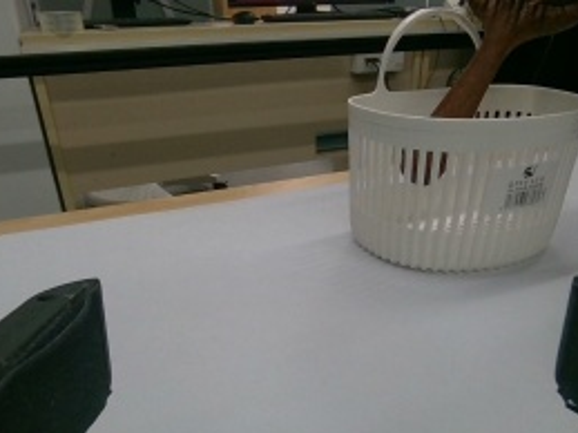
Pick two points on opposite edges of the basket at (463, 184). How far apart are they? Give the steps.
True span ≈ 14.2 cm
Opposite edges: (349, 164), (566, 187)
Span in pixels = √((566 − 349)² + (187 − 164)²) = 218 px
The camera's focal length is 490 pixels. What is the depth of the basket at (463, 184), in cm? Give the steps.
Distance from the camera = focal length × true span ÷ span in pixels = 490 × 14.2 ÷ 218 = 31.9 cm
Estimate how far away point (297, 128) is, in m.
1.56
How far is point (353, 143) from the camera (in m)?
0.33
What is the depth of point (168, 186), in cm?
149.4
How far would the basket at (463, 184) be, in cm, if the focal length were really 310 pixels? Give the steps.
Distance from the camera = focal length × true span ÷ span in pixels = 310 × 14.2 ÷ 218 = 20.2 cm
